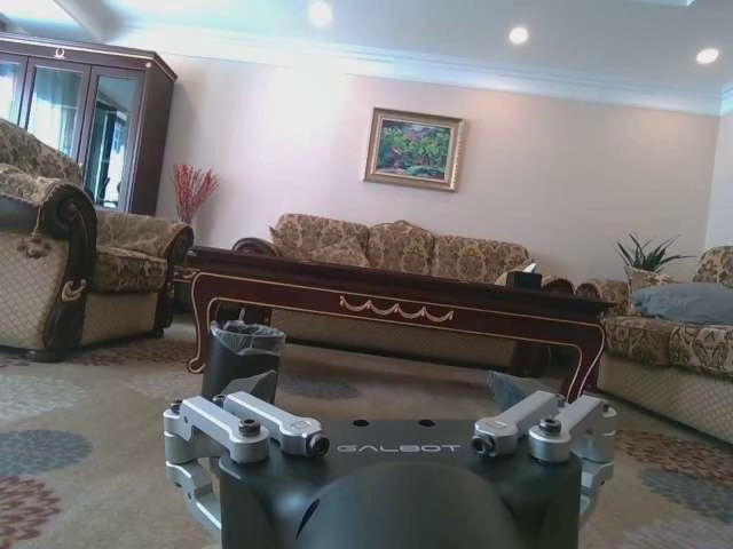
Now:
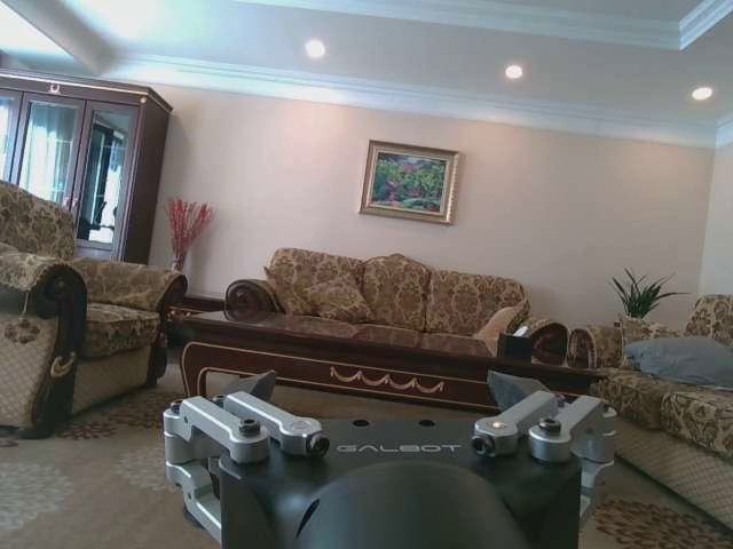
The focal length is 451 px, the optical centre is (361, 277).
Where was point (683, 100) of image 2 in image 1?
[687, 64]
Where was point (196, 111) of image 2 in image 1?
[200, 80]
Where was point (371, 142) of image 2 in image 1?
[376, 109]
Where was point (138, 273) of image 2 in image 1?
[144, 222]
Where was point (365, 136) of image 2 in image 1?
[370, 104]
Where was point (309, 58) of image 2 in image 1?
[315, 26]
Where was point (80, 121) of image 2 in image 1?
[85, 87]
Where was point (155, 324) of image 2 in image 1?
[162, 268]
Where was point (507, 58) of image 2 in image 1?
[512, 21]
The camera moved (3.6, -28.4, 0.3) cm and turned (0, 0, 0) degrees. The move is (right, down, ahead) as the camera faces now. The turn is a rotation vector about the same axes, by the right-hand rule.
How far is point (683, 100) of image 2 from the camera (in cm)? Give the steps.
Match in image 1: (687, 64)
Lens distortion: small
Corrected for the turn = (687, 64) rotated by (0, 0, 0) degrees = (687, 64)
Parallax in y = 64 − 100 = -36 px
Pixels from centre = 64 − 277 = -213 px
Depth = (focal length × move down − pixels from centre × move ahead) ÷ parallax = (451 × (-28.4) − (-213) × 0.3) ÷ (-36) = (-12808.4 − (-63.9)) ÷ (-36) = -12744.5 ÷ (-36) = 354.0 cm
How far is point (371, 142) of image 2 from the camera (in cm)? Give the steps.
Match in image 1: (376, 109)
Lens distortion: small
Corrected for the turn = (376, 109) rotated by (0, 0, 0) degrees = (376, 109)
Parallax in y = 109 − 142 = -33 px
Pixels from centre = 109 − 277 = -168 px
Depth = (focal length × move down − pixels from centre × move ahead) ÷ parallax = (451 × (-28.4) − (-168) × 0.3) ÷ (-33) = (-12808.4 − (-50.4)) ÷ (-33) = -12758 ÷ (-33) = 386.6 cm
